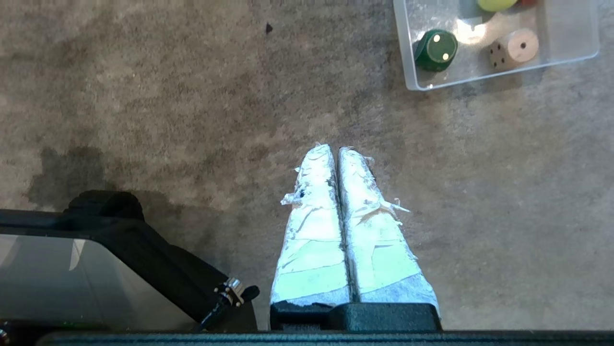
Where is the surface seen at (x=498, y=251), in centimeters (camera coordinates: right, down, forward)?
(34.6, 13.7, 56.2)

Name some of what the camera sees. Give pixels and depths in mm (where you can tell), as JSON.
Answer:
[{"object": "clear box", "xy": [566, 53]}, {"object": "green die", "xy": [435, 50], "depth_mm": 466}]

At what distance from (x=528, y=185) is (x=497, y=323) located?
0.27m

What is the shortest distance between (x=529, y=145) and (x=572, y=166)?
0.09 m

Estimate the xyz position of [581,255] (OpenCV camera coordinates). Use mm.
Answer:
(499, 146, 563)

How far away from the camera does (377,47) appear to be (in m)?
0.52

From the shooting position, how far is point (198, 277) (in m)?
0.37

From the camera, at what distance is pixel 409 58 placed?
461 mm

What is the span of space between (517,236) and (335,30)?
0.49 meters

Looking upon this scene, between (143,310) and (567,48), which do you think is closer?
(143,310)

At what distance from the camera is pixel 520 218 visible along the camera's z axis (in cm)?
55.4

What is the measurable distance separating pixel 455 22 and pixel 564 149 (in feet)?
0.95

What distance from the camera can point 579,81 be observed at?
0.52m

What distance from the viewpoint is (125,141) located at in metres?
0.54

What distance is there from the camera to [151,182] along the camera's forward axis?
55.2 centimetres

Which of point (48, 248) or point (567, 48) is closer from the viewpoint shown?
point (48, 248)

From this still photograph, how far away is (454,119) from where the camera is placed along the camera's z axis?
0.53 meters
